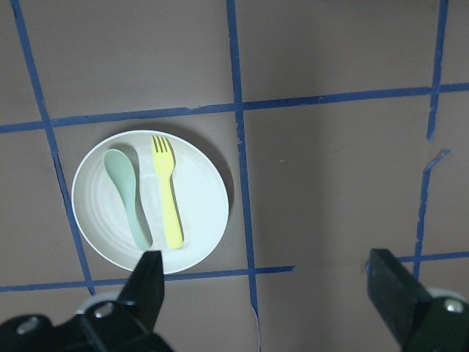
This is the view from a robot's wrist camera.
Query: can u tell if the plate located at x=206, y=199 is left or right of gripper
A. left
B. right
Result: A
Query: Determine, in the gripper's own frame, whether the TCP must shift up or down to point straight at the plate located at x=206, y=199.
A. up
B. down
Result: B
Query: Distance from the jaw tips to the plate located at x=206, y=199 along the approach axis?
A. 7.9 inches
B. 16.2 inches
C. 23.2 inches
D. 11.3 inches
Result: D
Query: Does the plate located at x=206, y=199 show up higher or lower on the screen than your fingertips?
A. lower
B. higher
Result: B
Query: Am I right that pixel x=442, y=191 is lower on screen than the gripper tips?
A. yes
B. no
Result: B
